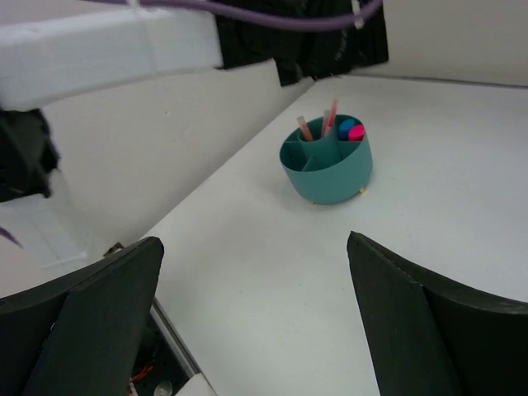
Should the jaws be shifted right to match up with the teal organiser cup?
yes
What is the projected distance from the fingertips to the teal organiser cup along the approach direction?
26.9 cm
